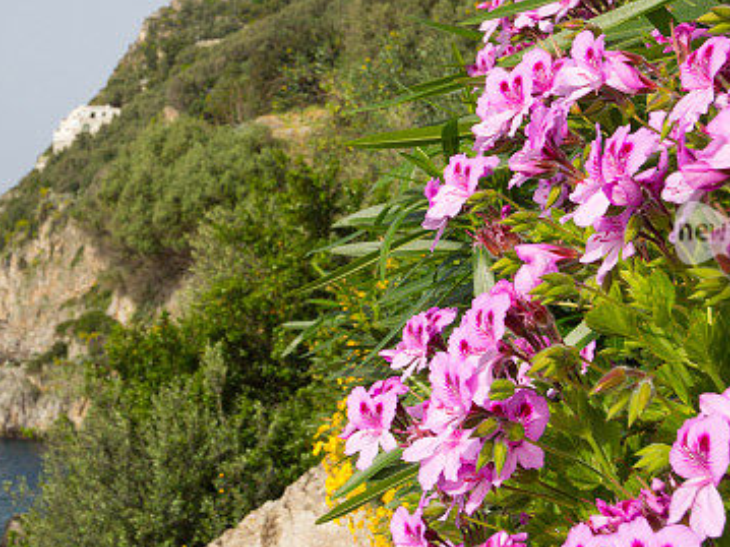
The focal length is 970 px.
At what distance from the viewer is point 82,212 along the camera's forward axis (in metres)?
38.7

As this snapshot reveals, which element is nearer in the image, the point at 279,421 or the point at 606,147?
the point at 606,147

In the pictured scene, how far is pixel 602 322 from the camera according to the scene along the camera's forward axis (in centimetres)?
116

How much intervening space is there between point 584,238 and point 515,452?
0.37 metres

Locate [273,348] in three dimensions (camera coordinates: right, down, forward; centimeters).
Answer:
(-96, 78, 1009)

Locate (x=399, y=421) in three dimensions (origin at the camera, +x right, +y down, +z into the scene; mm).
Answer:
(55, 244, 1617)

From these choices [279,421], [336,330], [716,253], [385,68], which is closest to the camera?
[716,253]

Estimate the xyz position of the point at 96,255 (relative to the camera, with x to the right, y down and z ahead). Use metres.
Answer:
(-11.63, -0.80, 41.22)

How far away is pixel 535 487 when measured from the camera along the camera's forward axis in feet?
4.17

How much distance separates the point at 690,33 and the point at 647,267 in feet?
1.37

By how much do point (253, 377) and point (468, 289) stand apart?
8.26 metres

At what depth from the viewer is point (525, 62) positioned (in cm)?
150

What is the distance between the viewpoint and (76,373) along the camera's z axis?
1618 centimetres

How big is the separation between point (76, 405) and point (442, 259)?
29.2 metres

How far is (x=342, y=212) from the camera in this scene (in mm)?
11045

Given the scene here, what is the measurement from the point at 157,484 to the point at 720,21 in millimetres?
8620

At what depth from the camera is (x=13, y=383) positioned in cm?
4036

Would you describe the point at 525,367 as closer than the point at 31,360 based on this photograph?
Yes

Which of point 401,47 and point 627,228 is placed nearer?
point 627,228

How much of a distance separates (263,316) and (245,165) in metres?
17.4

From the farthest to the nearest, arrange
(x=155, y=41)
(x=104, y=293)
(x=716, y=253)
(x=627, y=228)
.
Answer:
(x=155, y=41)
(x=104, y=293)
(x=627, y=228)
(x=716, y=253)

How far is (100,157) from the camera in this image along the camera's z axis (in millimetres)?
52437

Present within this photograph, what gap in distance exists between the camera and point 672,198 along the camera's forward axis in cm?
111
